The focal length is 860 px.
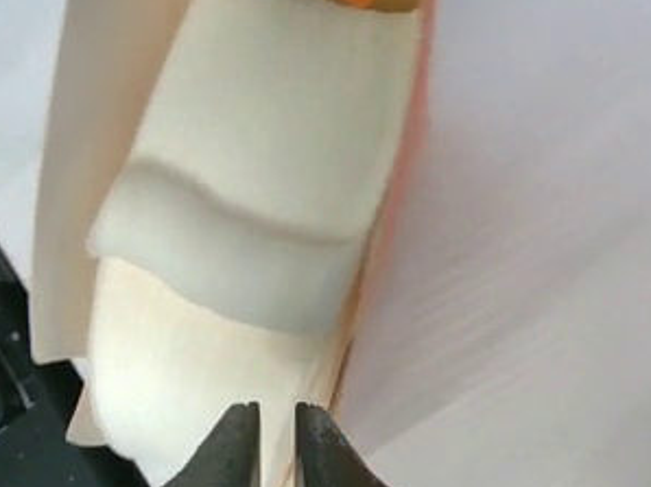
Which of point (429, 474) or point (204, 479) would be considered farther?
point (429, 474)

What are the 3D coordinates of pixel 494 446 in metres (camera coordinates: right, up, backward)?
(0.049, -0.059, -0.246)

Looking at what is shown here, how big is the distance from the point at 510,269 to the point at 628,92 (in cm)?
5.9

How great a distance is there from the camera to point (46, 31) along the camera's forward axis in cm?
27.6

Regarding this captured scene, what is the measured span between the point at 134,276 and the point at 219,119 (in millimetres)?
35

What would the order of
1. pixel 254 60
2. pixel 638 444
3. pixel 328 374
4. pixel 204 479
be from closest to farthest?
pixel 204 479 → pixel 254 60 → pixel 328 374 → pixel 638 444

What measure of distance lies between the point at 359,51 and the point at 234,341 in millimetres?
58

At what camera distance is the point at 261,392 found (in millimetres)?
168

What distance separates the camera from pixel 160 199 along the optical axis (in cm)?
15.4

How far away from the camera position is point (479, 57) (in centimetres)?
25.5

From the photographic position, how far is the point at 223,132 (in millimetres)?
153

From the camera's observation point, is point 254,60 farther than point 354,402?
No

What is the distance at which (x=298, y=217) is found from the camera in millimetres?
154

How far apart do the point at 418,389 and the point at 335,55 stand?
0.420ft

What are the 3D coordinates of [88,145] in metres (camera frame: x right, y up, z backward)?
(-0.045, 0.018, -0.161)

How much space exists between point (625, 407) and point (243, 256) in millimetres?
139

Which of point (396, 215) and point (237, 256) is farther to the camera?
point (396, 215)

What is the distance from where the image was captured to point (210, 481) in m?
0.103

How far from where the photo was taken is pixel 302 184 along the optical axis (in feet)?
0.501

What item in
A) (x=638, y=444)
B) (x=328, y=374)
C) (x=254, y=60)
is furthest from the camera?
(x=638, y=444)

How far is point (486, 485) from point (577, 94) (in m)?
0.115

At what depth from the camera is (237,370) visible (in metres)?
0.167

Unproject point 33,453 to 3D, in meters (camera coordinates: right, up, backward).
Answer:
(-0.094, -0.067, -0.264)
